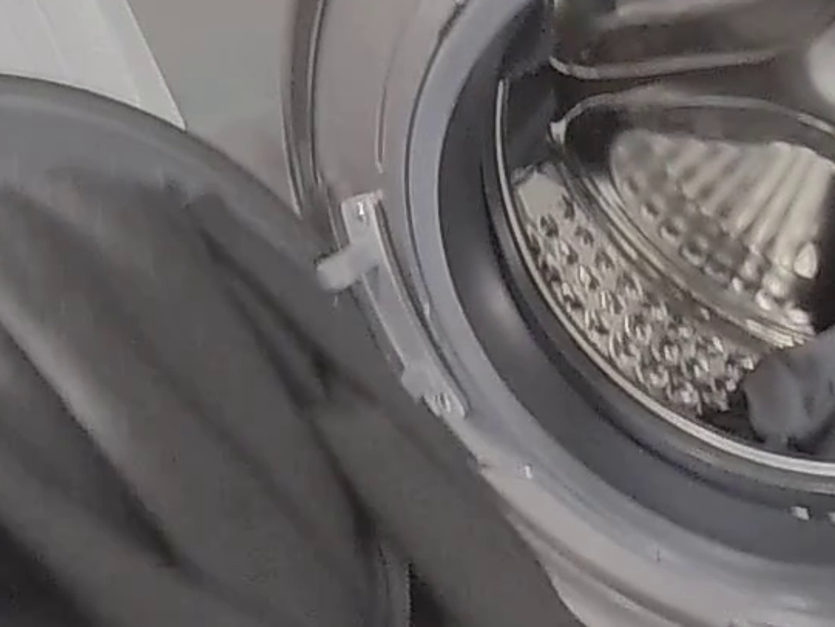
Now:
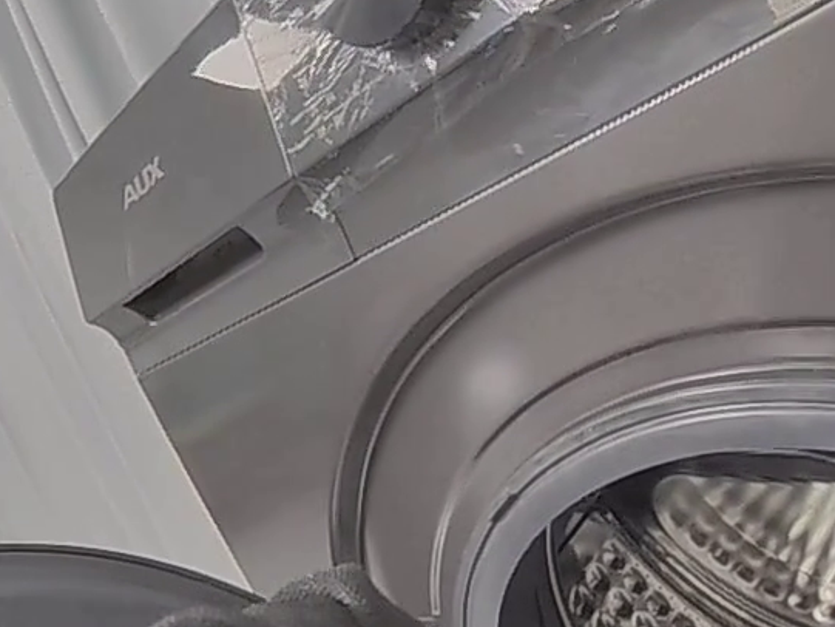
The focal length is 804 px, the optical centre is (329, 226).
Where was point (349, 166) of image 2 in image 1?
out of view
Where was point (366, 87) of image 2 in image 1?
out of view
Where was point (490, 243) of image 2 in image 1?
out of view
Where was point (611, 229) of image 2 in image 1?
out of view
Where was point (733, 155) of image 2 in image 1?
out of view
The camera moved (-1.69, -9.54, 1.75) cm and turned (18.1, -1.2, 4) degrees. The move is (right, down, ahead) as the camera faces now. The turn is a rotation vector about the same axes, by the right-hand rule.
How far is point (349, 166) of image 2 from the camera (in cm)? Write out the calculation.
In image 1: out of view, so can't triangulate
Estimated depth ≈ 29.0 cm
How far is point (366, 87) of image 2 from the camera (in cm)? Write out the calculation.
In image 1: out of view, so can't triangulate
Estimated depth ≈ 27.1 cm
